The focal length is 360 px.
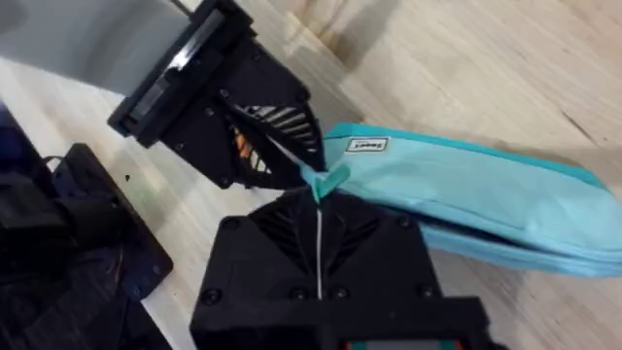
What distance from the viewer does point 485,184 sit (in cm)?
22.6

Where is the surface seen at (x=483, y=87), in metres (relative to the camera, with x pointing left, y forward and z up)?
(-0.139, 0.294, 0.069)

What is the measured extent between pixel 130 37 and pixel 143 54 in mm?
14

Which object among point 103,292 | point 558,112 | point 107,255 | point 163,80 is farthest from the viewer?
point 103,292

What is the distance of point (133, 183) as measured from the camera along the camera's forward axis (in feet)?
1.377

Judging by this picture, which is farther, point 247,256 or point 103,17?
point 103,17

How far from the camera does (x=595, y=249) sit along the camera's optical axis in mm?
197

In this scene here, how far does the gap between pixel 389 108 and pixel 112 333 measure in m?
1.777

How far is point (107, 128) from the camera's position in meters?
0.431

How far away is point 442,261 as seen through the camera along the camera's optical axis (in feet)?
1.011

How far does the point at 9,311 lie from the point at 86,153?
2043 millimetres

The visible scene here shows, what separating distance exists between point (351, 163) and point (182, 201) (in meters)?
0.226

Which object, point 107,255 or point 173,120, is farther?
point 107,255

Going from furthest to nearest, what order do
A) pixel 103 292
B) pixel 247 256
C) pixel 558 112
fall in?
pixel 103 292, pixel 558 112, pixel 247 256

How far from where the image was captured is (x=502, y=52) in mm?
289

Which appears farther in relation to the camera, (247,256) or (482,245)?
(482,245)

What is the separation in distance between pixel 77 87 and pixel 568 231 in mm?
524

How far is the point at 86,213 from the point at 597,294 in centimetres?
46.5

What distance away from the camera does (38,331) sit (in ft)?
5.757

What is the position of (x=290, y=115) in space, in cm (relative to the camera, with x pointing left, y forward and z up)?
(1.6, 23.0, 3.6)

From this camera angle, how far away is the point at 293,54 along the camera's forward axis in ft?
1.147

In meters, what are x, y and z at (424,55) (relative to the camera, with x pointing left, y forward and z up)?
(-0.095, 0.309, 0.100)

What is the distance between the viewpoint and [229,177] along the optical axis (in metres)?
0.233
